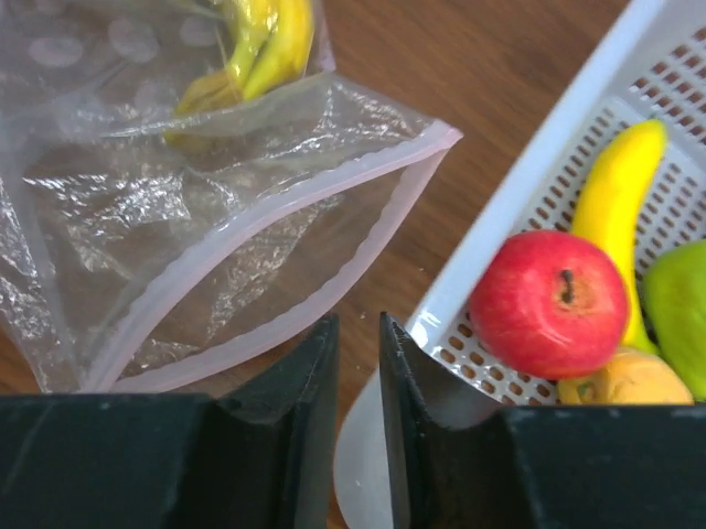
If every pixel's x were replaced by width minus x, which side would the yellow banana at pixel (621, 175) land on, right or left?
[A] left
[B] right

[A] left

Which direction, right or left, would a camera pan that heads away from the yellow banana?
[A] left
[B] right

[A] left

